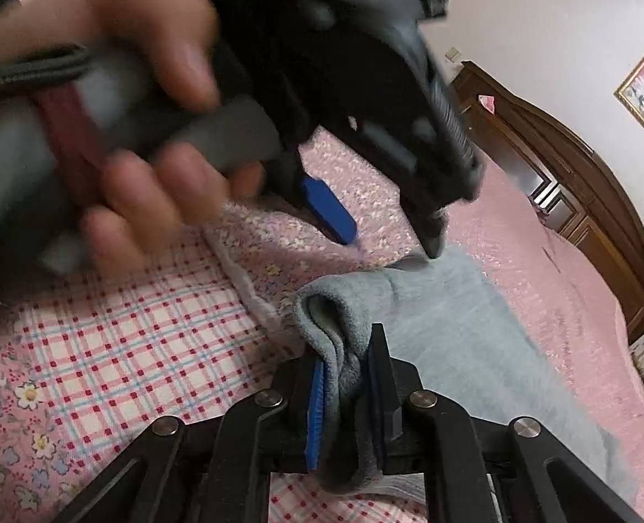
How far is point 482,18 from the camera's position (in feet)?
5.922

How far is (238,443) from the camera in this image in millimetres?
66

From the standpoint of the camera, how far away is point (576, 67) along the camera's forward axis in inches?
60.05

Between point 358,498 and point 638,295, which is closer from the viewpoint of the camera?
point 358,498

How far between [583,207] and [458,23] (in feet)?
5.249

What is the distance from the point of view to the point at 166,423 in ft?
0.237

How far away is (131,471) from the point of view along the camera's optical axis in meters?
0.057

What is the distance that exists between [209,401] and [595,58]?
105.12 inches

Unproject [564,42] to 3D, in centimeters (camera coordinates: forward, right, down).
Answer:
(151.7, 162.7, -149.1)

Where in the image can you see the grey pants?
[464,345]

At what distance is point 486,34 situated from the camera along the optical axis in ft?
6.015

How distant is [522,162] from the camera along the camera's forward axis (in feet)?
6.100

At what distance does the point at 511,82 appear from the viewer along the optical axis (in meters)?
1.841

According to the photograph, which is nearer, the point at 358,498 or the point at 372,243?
the point at 358,498

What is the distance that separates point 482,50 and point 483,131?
64.1 cm

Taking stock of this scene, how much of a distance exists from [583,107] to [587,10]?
796 millimetres

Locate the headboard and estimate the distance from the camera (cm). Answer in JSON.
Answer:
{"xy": [568, 175], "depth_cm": 170.5}

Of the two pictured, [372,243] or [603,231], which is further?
[603,231]

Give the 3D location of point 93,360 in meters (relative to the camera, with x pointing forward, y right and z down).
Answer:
(0.104, -0.087, 0.038)
